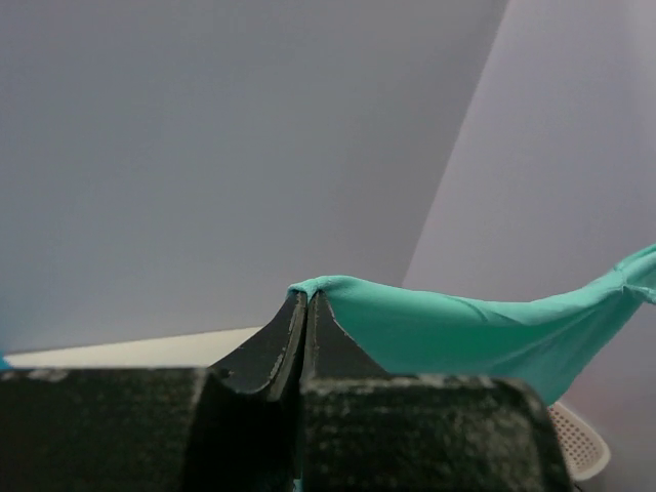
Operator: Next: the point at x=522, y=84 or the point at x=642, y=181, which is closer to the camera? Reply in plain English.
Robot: Looks like the point at x=642, y=181.
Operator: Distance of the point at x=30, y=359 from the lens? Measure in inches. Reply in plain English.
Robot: The depth is 27.6in.
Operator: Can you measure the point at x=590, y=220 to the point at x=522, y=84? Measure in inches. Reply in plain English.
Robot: Somewhere around 13.1in.
